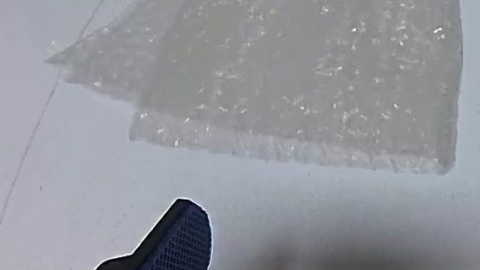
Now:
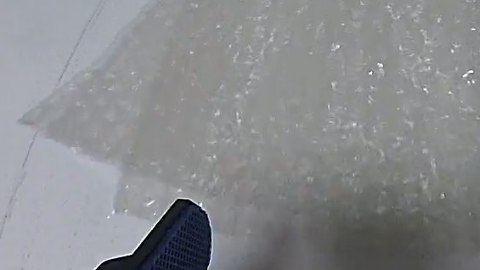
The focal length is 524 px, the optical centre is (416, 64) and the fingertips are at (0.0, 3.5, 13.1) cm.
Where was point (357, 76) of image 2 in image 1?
[343, 31]
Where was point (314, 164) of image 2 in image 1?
[305, 97]
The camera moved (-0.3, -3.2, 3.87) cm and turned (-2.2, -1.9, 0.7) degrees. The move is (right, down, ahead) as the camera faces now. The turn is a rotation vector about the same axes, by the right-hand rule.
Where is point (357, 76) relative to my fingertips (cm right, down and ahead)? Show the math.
Same point in image 1: (343, 31)
Lens distortion: small
Without the rotation = (343, 31) rotated by (2.2, 1.9, -0.7) degrees = (360, 12)
Shift in y = 12 - 76 = -64 px
Pixels from centre = 12 - 64 = -52 px
Depth = (focal length × move down - pixels from centre × move ahead) / shift = (524 × (-3.2) - (-52) × 3.87) / (-64) = (-1676.8 - (-201.24)) / (-64) = -1475.56 / (-64) = 23.1 cm
Right of the camera = (x - centre x) × depth / focal length = (357 - 416) × 23.1 / 524 = -2.6 cm
Down from the camera = (y - centre y) × depth / focal length = (76 - 64) × 23.1 / 524 = 0.5 cm
From the fingertips = (right, down, depth) - fingertips = (-2.6, 0.5, 23.1) - (0.0, 3.5, 13.1) = (-2.6, -3.0, 10.0) cm
Between the fingers? no
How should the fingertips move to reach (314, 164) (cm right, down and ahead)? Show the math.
Same point in image 1: (305, 97)
Lens distortion: small
Without the rotation = (305, 97) rotated by (2.2, 1.9, -0.7) degrees = (323, 78)
Shift in y = 78 - 164 = -86 px
Pixels from centre = 78 - 64 = 14 px
Depth = (focal length × move down - pixels from centre × move ahead) / shift = (524 × (-3.2) - 14 × 3.87) / (-86) = (-1676.8 - 54.18) / (-86) = -1730.98 / (-86) = 20.1 cm
Right of the camera = (x - centre x) × depth / focal length = (314 - 416) × 20.1 / 524 = -3.9 cm
Down from the camera = (y - centre y) × depth / focal length = (164 - 64) × 20.1 / 524 = 3.8 cm
From the fingertips = (right, down, depth) - fingertips = (-3.9, 3.8, 20.1) - (0.0, 3.5, 13.1) = (-3.9, 0.3, 7.0) cm
Between the fingers? no
